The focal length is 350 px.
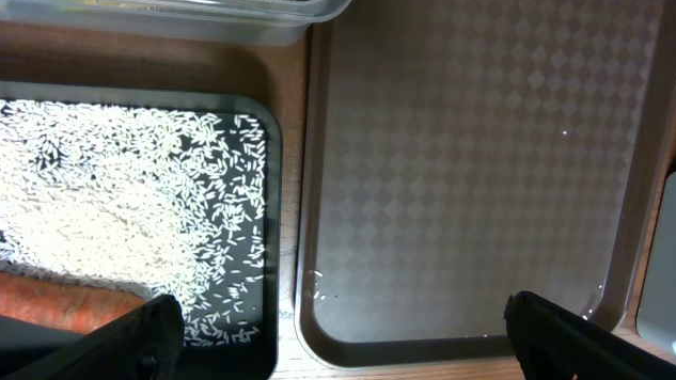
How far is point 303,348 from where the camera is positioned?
25.8 cm

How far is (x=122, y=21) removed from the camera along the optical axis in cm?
20.5

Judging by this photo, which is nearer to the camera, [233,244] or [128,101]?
[128,101]

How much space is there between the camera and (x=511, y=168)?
0.275 metres

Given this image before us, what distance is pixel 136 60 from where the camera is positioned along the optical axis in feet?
0.695

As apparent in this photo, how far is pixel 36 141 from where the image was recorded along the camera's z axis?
207 mm

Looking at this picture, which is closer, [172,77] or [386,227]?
[172,77]

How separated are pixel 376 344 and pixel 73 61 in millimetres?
284

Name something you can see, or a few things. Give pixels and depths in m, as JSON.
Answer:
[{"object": "black tray", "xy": [269, 242], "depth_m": 0.246}, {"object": "carrot", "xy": [62, 299], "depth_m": 0.211}]

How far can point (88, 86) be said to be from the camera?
0.207m

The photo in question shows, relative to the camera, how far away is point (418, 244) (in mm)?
270

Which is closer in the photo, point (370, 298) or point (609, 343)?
point (609, 343)

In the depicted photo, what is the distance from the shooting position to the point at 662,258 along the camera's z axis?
0.313 metres

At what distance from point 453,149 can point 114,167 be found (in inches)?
9.15

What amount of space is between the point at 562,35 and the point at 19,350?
1.443 feet

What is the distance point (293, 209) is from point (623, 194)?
29.0cm

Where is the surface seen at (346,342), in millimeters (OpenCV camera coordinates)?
(7, 120, 273)

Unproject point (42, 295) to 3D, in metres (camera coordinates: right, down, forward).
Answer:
(-0.179, 0.064, 0.210)
